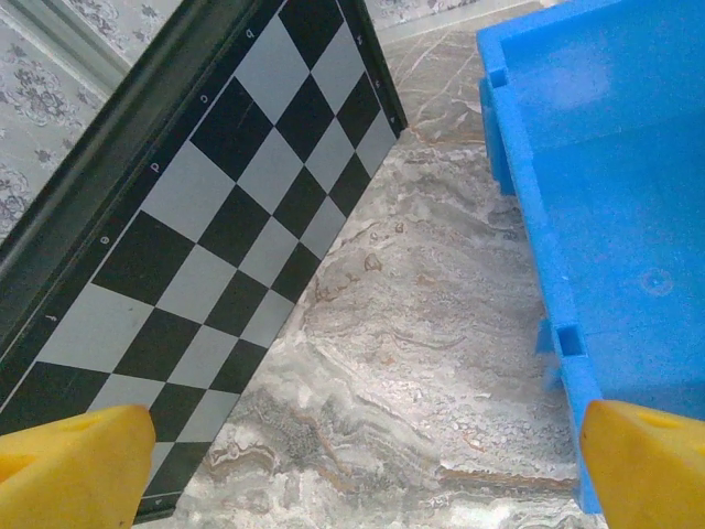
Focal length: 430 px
Where along the depth axis is the checkerboard at (220, 220), counting from the camera in cm? Return JSON.
Answer:
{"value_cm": 24.2}
What is the distance between the camera and the point at (83, 49) in cm? Return JSON.
Answer:
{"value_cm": 43.2}
distance camera the point at (530, 396)
In cm, please. Return JSON.
Answer:
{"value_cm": 26.3}
Depth comparison between the point at (661, 24) and the point at (538, 319): which is farther? Return JSON.
Answer:
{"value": "point at (538, 319)"}
Say the depth of the point at (96, 128). In cm, please. Return JSON.
Answer:
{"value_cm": 20.4}
Is the camera more than 18 centimetres away from the point at (599, 194)? Return JSON.
Answer:
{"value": true}
In three-dimensional space, how far apart are the checkerboard at (220, 220) and the point at (661, 24) in cm? Return JSON.
Answer:
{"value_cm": 25.7}
